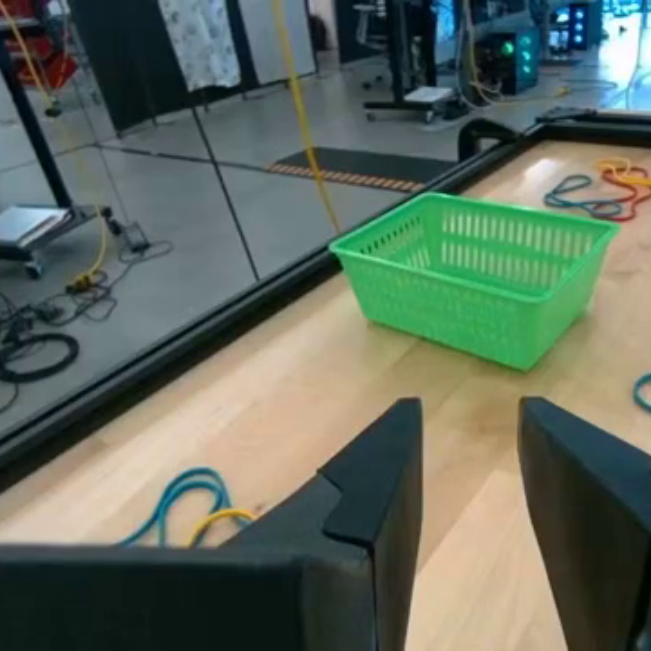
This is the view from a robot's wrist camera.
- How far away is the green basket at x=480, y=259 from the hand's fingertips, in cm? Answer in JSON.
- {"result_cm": 33.4}
